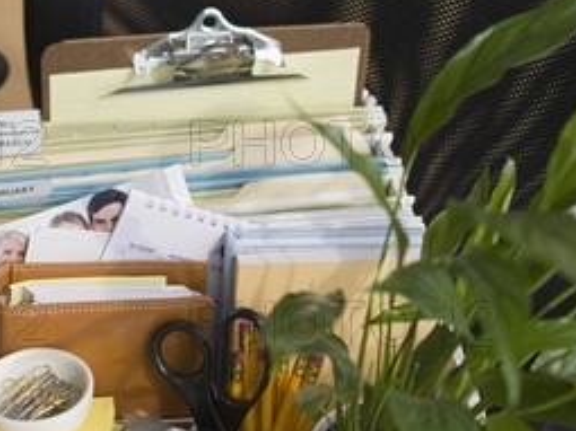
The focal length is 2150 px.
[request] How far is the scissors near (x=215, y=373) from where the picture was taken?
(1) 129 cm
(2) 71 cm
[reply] 1
